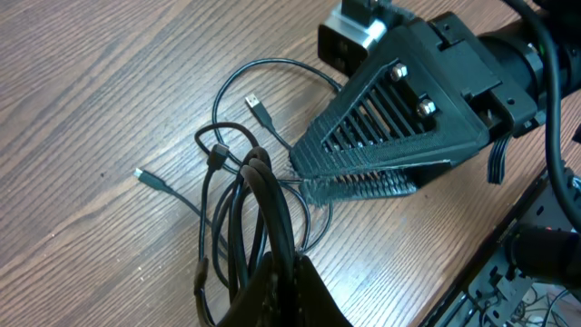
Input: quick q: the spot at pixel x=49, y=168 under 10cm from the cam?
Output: Nope.
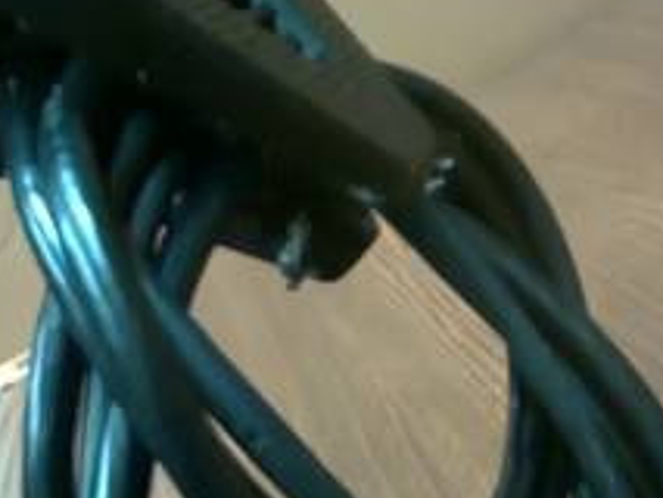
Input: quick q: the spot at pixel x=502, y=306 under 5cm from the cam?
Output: Nope.
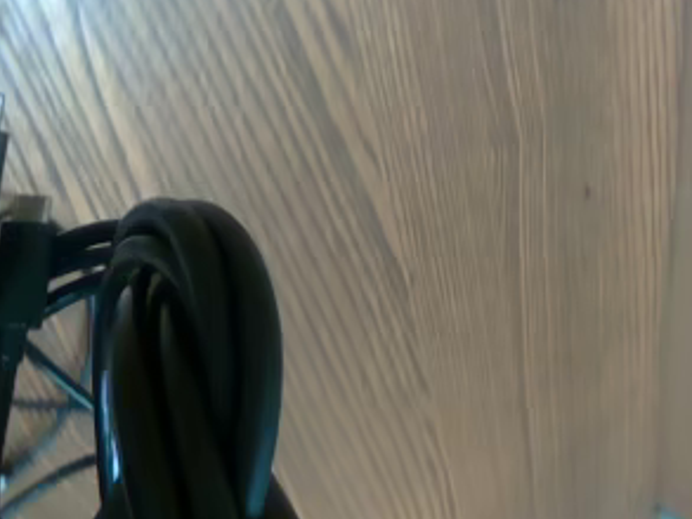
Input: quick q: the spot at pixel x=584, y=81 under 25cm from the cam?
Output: Nope.
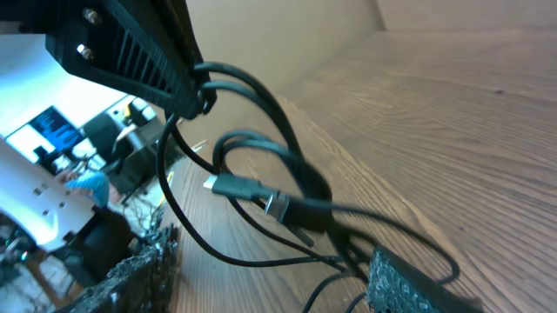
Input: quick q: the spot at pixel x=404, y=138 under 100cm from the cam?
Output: Yep.
